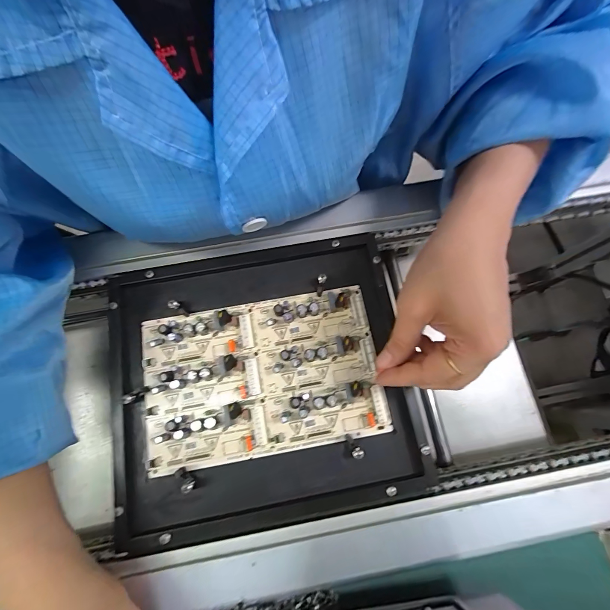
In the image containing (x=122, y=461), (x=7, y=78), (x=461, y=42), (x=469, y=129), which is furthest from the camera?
(x=122, y=461)

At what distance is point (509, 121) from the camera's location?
0.709ft

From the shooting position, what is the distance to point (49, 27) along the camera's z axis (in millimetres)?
139

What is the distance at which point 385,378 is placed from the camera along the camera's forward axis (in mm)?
237

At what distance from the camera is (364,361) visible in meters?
0.29

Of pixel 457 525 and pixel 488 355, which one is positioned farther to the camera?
pixel 457 525

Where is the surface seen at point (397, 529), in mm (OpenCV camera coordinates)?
(76, 183, 259)

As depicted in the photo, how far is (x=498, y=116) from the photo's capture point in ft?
0.72

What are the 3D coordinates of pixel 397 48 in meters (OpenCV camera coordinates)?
(0.054, -0.151, 0.187)

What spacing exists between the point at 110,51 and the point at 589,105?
0.27m

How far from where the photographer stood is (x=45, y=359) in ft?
0.81

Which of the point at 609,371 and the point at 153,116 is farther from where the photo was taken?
the point at 609,371

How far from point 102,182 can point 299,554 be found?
304 millimetres

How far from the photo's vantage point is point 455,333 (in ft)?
0.64

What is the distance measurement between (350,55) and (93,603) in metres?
0.38

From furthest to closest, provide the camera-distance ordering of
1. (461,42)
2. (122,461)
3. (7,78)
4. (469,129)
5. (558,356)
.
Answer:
1. (558,356)
2. (122,461)
3. (469,129)
4. (461,42)
5. (7,78)

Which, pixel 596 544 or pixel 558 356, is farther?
pixel 558 356

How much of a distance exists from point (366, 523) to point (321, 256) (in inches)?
9.35

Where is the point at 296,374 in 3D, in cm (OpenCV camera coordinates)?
(-0.8, 6.4, 29.0)

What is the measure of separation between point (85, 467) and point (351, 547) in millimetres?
314

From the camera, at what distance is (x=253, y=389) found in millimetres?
280

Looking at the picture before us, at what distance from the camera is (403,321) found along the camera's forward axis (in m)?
0.22

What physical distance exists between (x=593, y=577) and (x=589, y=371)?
3.377 ft
